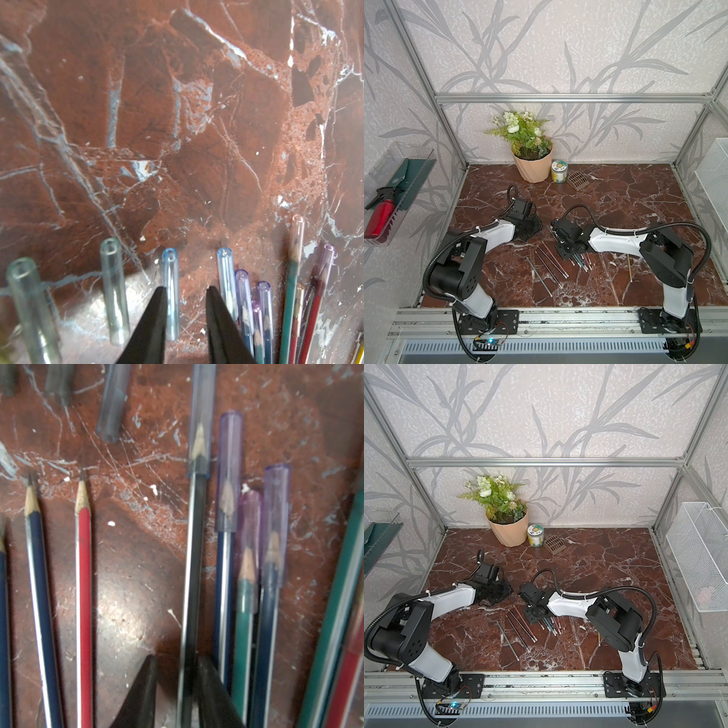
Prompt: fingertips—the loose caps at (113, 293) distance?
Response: Estimated at 3.5 centimetres.

